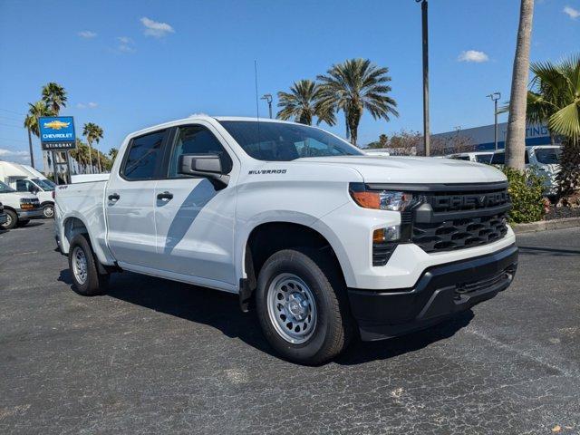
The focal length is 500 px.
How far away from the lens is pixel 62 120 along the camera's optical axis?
1325 inches

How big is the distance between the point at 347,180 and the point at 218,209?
1322 millimetres

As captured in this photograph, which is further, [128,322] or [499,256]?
[128,322]

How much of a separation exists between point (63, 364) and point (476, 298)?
3.24 metres

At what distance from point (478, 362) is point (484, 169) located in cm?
148

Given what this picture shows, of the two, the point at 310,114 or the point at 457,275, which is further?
the point at 310,114

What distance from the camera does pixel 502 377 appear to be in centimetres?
339

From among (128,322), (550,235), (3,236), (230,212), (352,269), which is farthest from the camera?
(3,236)

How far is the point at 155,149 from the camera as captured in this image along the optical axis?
16.8 feet

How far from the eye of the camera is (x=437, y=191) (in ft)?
10.9

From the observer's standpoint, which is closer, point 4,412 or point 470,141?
point 4,412

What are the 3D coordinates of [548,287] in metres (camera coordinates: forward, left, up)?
(5.62, -2.92, -0.79)

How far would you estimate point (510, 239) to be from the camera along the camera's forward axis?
4.03 meters

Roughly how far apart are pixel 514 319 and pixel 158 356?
3.20m

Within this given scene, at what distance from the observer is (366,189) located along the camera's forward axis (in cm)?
319

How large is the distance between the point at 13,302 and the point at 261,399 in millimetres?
4482

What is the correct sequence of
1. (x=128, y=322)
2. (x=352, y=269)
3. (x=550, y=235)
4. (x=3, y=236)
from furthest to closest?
(x=3, y=236), (x=550, y=235), (x=128, y=322), (x=352, y=269)

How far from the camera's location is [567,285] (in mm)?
5645

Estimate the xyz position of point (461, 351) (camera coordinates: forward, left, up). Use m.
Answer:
(3.89, -1.34, -1.04)

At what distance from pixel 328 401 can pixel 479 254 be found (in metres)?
1.48

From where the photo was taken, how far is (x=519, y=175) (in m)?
10.2

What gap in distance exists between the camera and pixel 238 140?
4305mm

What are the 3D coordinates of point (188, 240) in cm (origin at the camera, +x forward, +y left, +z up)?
(448, 92, -21)
